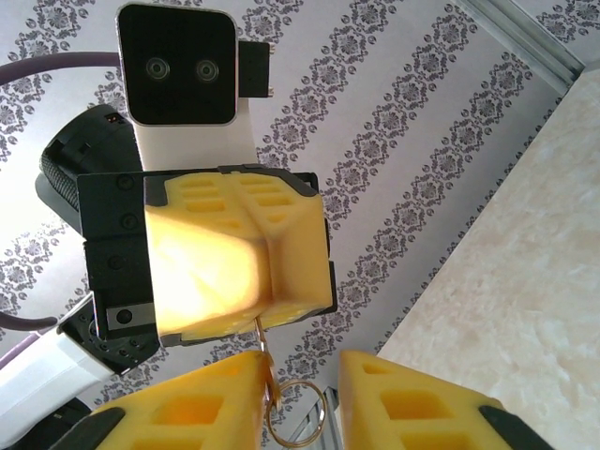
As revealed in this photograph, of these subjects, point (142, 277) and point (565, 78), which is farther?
point (565, 78)

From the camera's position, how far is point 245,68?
0.499 ft

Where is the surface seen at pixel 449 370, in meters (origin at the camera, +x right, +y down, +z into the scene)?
(0.194, 0.184, 0.475)

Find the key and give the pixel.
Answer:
(262, 330)

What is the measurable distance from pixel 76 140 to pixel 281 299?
179 millimetres

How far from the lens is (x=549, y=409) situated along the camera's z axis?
0.337 meters

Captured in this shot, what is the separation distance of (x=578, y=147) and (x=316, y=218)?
0.562 metres

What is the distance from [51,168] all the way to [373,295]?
0.601m

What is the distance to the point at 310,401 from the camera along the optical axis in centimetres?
73.9

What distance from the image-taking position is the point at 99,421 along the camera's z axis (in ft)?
0.199

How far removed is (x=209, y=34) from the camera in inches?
5.54

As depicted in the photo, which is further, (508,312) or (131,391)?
(131,391)

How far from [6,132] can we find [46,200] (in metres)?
0.503

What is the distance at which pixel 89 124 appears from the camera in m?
0.203

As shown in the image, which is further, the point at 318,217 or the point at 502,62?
the point at 502,62

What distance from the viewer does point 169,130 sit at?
14.9 cm

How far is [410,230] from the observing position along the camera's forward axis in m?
0.692

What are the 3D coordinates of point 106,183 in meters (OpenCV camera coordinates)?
(-0.072, -0.017, 0.137)

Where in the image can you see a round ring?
[324, 411]
